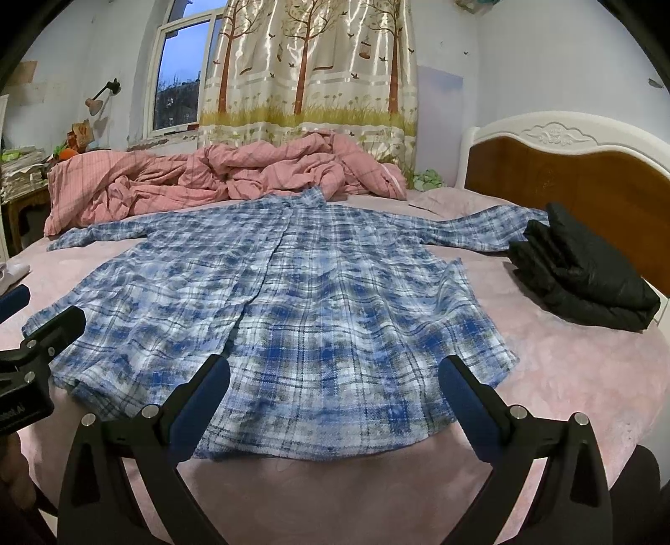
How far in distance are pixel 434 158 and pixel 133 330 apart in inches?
62.47

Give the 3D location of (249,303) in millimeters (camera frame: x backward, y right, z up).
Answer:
(-259, -88, -23)

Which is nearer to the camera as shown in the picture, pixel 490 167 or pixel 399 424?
pixel 399 424

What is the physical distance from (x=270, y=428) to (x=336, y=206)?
2.203 feet

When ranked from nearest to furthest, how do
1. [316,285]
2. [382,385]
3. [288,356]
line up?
[382,385], [288,356], [316,285]

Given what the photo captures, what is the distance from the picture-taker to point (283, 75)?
105.6 cm

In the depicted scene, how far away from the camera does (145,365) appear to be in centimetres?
16.1

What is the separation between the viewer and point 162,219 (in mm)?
567

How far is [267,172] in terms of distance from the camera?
816 millimetres

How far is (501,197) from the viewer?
3.202 ft

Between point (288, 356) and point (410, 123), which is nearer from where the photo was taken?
point (288, 356)

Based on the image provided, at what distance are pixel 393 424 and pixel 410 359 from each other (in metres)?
0.05

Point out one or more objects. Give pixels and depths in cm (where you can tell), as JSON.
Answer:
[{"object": "folded black jacket", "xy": [582, 273]}, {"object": "crumpled pink quilt", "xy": [217, 175], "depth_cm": 82.1}, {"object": "headboard", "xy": [586, 168]}]

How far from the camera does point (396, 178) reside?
95.1 centimetres

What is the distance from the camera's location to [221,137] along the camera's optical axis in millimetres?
1159

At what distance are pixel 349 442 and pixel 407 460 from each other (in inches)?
1.49

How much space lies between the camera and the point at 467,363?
0.561ft

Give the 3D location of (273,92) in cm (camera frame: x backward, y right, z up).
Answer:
(-105.7, -31.8, 99.2)
